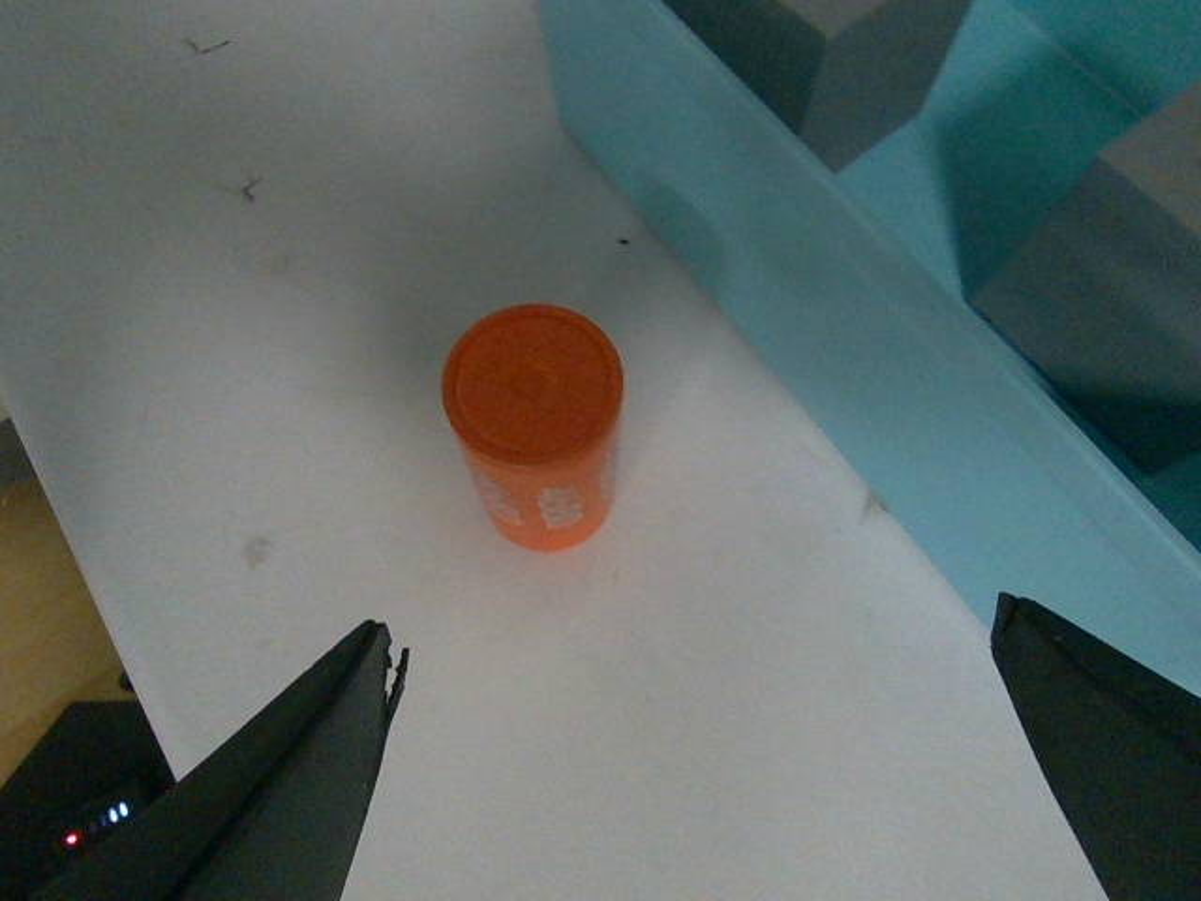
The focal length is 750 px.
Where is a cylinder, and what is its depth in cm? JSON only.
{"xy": [535, 428], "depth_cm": 18.2}
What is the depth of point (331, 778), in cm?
8.3
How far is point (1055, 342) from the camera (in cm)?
26.0
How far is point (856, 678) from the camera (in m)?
0.240
